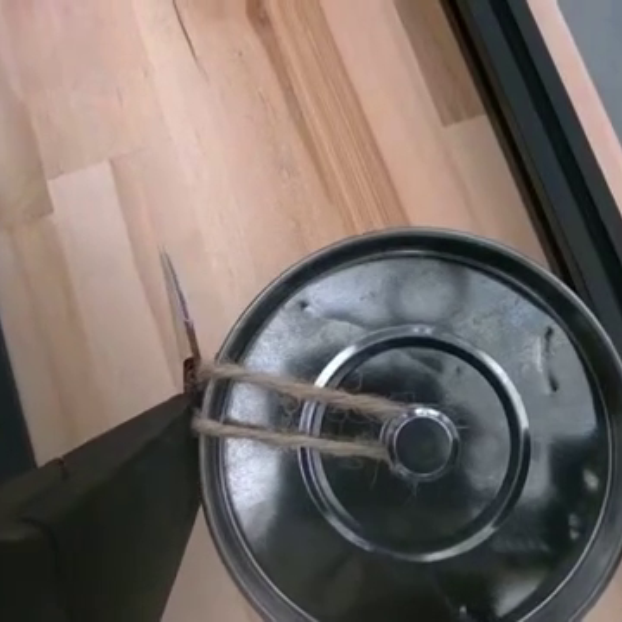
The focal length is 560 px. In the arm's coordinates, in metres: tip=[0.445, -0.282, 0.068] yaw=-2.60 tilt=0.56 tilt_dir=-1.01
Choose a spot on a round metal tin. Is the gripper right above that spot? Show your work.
Round metal tin: at (472, 533)
Going straight down, the gripper lands at: (409, 411)
Error right in the picture ≈ 0.011 m
Error up in the picture ≈ -0.023 m
Picture right, in the arm's axes = (cos(yaw), sin(yaw)) = (cos(-2.60), sin(-2.60)) = (-0.857, -0.516)
Picture up, in the arm's axes = (-sin(yaw), cos(yaw)) = (0.516, -0.857)
Move = error right × picture right + error up × picture up = 0.011 × (-0.857, -0.516) + (-0.023) × (0.516, -0.857) = (-0.021, 0.014) m
Target = tip + move = (0.445, -0.282) + (-0.021, 0.014) = (0.424, -0.268) m
Length of the move = √((-0.021)² + 0.014²) = 0.025 m
Lined up (within 0.02 m)? 0.025 ≥ 0.02, so no
